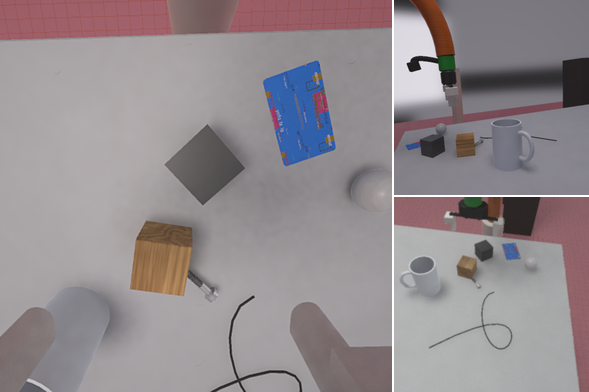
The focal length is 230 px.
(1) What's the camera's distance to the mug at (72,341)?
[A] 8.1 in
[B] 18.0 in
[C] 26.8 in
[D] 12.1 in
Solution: [A] 8.1 in
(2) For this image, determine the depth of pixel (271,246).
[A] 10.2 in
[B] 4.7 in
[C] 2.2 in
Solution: [A] 10.2 in
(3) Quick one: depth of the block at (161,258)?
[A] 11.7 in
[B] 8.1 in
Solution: [B] 8.1 in
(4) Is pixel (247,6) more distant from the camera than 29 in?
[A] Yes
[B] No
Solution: [A] Yes
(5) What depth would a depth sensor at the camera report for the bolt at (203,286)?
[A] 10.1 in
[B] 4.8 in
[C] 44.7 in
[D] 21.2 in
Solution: [A] 10.1 in
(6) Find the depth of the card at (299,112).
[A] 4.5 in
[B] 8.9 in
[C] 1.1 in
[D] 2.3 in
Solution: [B] 8.9 in
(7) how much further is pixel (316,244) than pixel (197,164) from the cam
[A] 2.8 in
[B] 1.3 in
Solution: [A] 2.8 in
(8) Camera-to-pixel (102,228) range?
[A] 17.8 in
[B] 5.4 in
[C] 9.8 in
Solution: [C] 9.8 in
